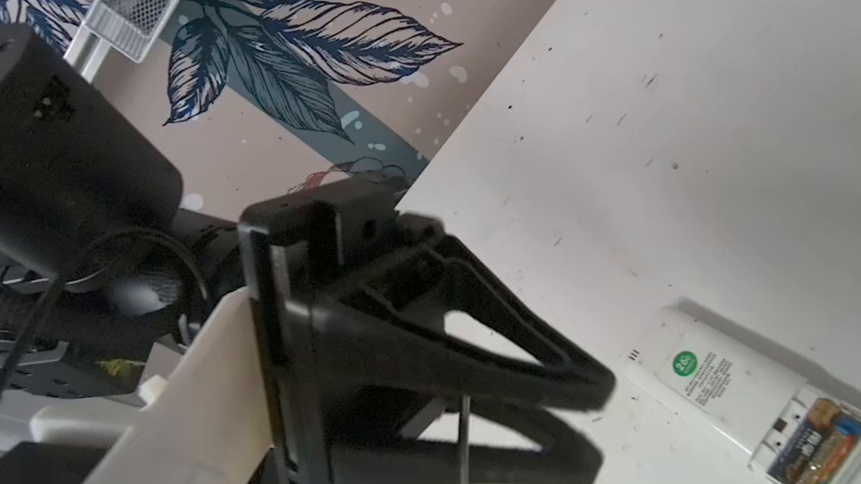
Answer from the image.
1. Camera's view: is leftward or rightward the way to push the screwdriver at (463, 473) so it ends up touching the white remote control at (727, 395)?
rightward
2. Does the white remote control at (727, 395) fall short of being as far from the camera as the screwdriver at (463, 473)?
no
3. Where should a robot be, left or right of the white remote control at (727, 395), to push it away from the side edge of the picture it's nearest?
right
